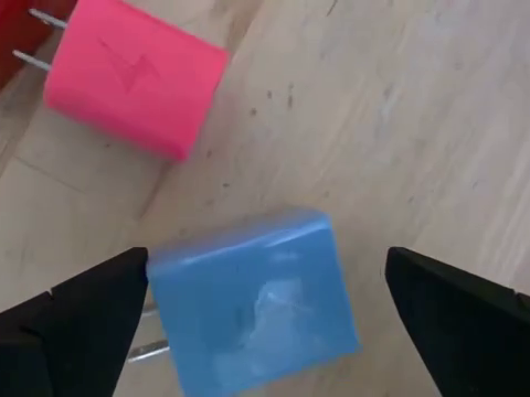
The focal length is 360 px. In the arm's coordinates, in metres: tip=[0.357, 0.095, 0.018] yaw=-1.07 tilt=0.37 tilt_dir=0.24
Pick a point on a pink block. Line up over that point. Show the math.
Pink block: at (136, 75)
Spot straight below the gripper: (267, 260)
Gap right in the picture ≈ -0.036 m
Gap up in the picture ≈ 0.048 m
Picture right, in the arm's axes = (cos(yaw), sin(yaw)) = (cos(-1.07), sin(-1.07)) = (0.480, -0.877)
Picture up, in the arm's axes = (-sin(yaw), cos(yaw)) = (0.877, 0.480)
Move = gap right * picture right + gap up * picture up = -0.036 * (0.480, -0.877) + 0.048 * (0.877, 0.480) = (0.025, 0.055) m
Target = tip + move = (0.357, 0.095) + (0.025, 0.055) = (0.382, 0.150) m
Length of the move = sqrt(0.025^2 + 0.055^2) = 0.060 m
Lined up before moving (within 0.02 m)? 0.060 >= 0.02, so no
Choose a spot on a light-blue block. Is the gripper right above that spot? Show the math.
Light-blue block: at (253, 300)
Spot straight below the gripper: (267, 260)
Gap right in the picture ≈ -0.006 m
Gap up in the picture ≈ -0.009 m
Picture right, in the arm's axes = (cos(yaw), sin(yaw)) = (cos(-1.07), sin(-1.07)) = (0.480, -0.877)
Picture up, in the arm's axes = (-sin(yaw), cos(yaw)) = (0.877, 0.480)
Move = gap right * picture right + gap up * picture up = -0.006 * (0.480, -0.877) + (-0.009) * (0.877, 0.480) = (-0.011, 0.001) m
Target = tip + move = (0.357, 0.095) + (-0.011, 0.001) = (0.346, 0.096) m
Length of the move = sqrt((-0.011)^2 + 0.001^2) = 0.011 m
Lined up (within 0.02 m)? 0.011 < 0.02, so yes
